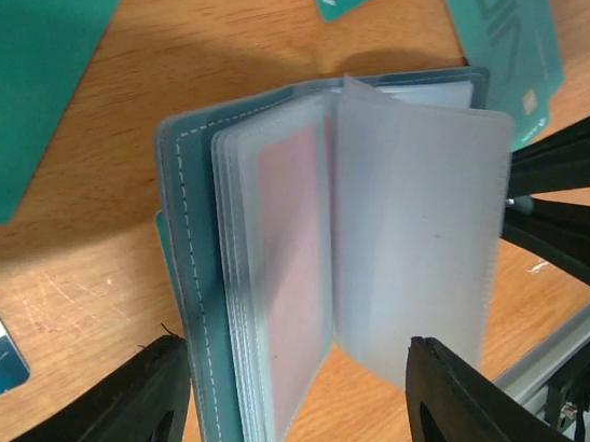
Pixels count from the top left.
I'd like the distance from the camera to the spot at (344, 394). Give it in cm. Tell me briefly.
Answer: 20.1 cm, roughly.
Let me check the distance from the spot at (324, 52) to the spot at (499, 374). Give it in cm. Tell me briefly.
Answer: About 25.7 cm apart.
I'd like to know the distance between the spot at (436, 357) and the spot at (117, 32). Give it in cm. Tell me briefly.
Answer: Approximately 10.4 cm.
Could you tell me how far apart the spot at (115, 261) and the spot at (344, 394) really are? Give it in cm. Tell me briefly.
Answer: Roughly 13.0 cm.
Need the camera-distance difference: the spot at (499, 374) minus the spot at (324, 52). Give it in cm. Tell me briefly.
Answer: About 15.4 cm further away.
Which would the camera see as farther away: the spot at (436, 357) or the spot at (525, 213)? Answer in a sentence.
Answer: The spot at (525, 213) is farther.
Depth of the spot at (117, 32) from the viewer? Give it in cm. Answer in a sentence.
Answer: Its depth is about 10.2 cm.
Give the depth of the spot at (115, 261) relative to the camera. Give it in cm. Tell me briefly.
Answer: Approximately 12.2 cm.
